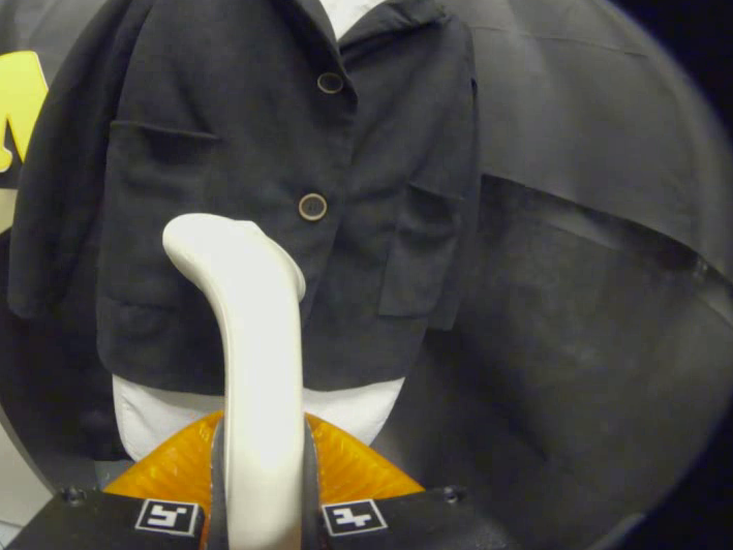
For the log: distance between the point at (261, 57) and the garment steamer at pixel (250, 350)?
(a) 70.0 cm
(b) 40.1 cm
(c) 13.2 cm
(d) 23.0 cm
d
Between the dark jacket at pixel (240, 154) and the white hem at pixel (369, 409), which is nearer the lens?
(a) the white hem
(b) the dark jacket
b
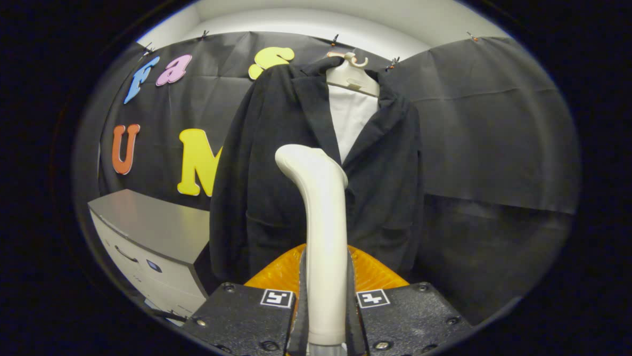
For the log: distance between the white shirt at pixel (351, 116) and the black jacket at pixel (260, 169)?
(a) 9.2 cm
(b) 18.7 cm
b
Between the point at (263, 92) and the steamer at pixel (325, 239), which is nearer the lens?
(a) the steamer at pixel (325, 239)
(b) the point at (263, 92)
a
